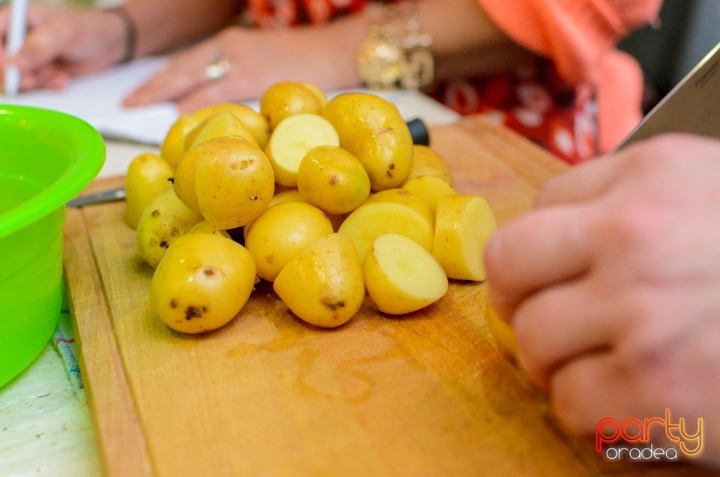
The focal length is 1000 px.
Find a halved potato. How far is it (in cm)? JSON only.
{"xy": [402, 275], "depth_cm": 46.5}
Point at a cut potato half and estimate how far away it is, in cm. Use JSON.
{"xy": [385, 223], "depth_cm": 49.2}
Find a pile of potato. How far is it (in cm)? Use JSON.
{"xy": [299, 210], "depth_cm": 48.4}
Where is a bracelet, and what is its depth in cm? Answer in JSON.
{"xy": [128, 34], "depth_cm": 98.9}
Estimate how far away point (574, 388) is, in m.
0.378
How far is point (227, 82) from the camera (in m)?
0.875
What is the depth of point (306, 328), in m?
0.469
